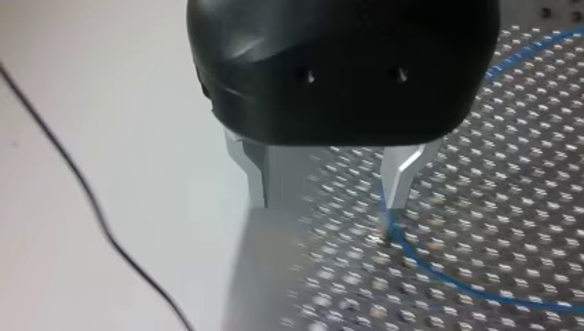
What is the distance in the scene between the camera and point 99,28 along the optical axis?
0.489 m

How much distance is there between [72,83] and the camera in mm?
443

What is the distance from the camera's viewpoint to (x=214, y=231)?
34.6 cm

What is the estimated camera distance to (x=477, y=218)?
0.337 m

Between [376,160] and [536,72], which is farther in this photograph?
[536,72]

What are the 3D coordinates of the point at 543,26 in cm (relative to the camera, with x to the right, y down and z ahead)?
(25.3, -15.5, 42.9)

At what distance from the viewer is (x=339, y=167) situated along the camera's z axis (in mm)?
364

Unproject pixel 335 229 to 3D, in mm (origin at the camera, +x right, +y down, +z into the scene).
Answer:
(31, 41, 338)

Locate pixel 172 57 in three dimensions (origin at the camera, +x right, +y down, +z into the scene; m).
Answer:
(-0.136, -0.133, 0.462)

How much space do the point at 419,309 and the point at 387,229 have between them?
64mm

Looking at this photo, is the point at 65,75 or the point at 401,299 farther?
the point at 65,75

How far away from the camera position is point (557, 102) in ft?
1.269

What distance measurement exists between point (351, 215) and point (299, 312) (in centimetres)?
8.7

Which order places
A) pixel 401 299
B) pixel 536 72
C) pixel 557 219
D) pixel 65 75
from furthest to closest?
pixel 65 75, pixel 536 72, pixel 557 219, pixel 401 299

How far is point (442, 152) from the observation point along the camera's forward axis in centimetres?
36.7

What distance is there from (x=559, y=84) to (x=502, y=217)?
0.512 ft

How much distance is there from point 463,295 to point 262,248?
6.11 inches

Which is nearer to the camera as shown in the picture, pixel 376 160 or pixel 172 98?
pixel 376 160

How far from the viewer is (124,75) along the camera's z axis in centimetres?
44.9

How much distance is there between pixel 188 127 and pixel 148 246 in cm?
12.1

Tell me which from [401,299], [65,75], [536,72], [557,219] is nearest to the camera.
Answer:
[401,299]

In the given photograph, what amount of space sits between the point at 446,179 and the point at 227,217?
0.187 meters

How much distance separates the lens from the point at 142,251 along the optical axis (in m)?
0.344
